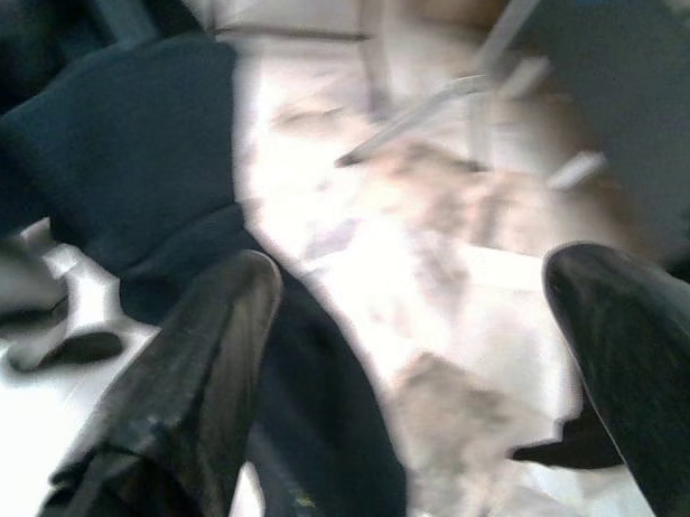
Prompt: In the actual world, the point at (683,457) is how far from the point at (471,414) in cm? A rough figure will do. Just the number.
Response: 97

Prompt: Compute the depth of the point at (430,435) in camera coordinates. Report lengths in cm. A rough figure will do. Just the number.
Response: 92

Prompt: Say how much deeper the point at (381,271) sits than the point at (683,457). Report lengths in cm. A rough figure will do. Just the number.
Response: 97

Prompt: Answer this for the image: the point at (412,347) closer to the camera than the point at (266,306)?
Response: No.

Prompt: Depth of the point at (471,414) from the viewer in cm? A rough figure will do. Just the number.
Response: 96

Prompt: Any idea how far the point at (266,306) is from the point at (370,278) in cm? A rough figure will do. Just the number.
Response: 93

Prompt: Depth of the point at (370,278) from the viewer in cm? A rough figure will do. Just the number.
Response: 102

